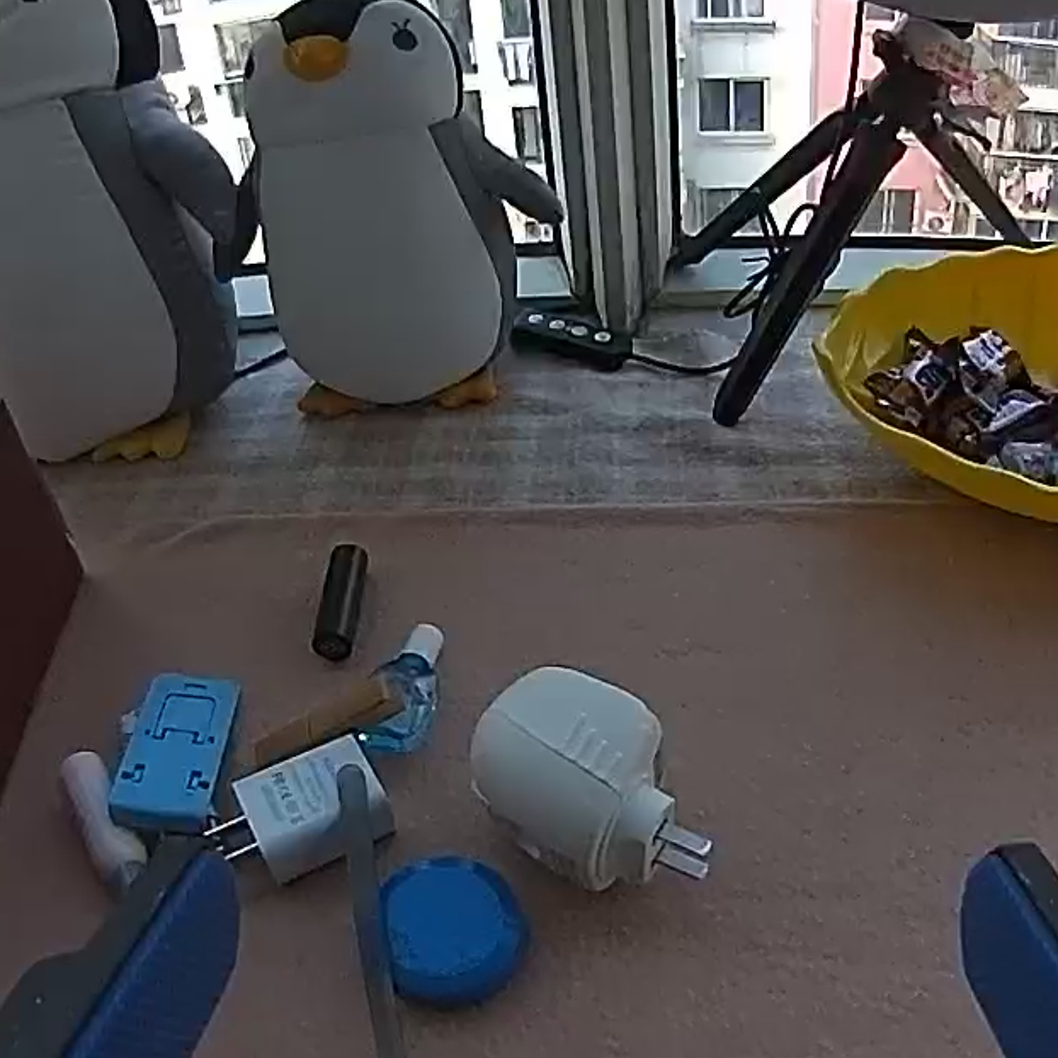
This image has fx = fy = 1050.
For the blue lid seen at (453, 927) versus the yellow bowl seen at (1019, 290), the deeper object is the yellow bowl.
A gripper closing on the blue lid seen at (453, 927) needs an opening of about 0.043 meters.
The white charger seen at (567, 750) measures 0.050 meters across.
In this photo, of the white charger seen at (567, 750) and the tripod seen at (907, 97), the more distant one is the tripod.
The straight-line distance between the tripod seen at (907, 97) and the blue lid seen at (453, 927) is 0.399 meters.
